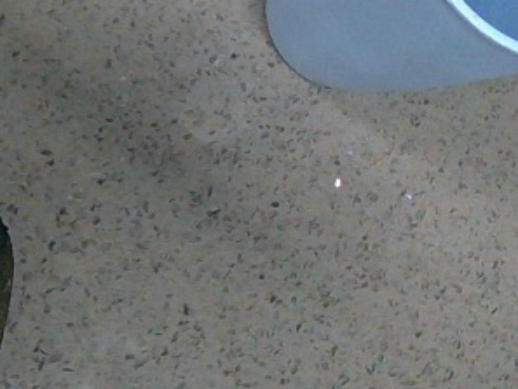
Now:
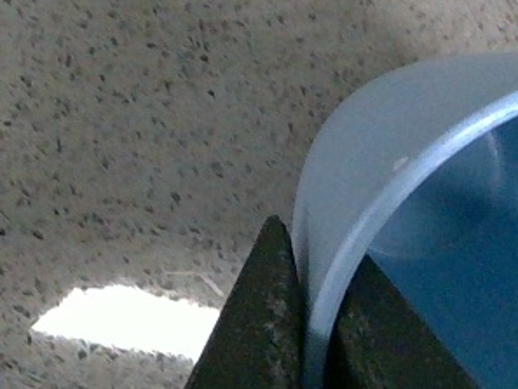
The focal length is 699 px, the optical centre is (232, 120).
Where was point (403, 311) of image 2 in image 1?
on the gripper
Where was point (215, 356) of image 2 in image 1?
on the gripper
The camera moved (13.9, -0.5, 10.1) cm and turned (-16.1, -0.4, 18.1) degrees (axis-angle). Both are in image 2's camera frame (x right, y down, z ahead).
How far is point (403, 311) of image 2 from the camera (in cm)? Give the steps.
In image 1: it moves with the camera, so can't triangulate
Depth by eye ≈ 8.0 cm
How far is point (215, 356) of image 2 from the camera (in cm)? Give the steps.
In image 1: it moves with the camera, so can't triangulate
Depth by eye ≈ 7.2 cm
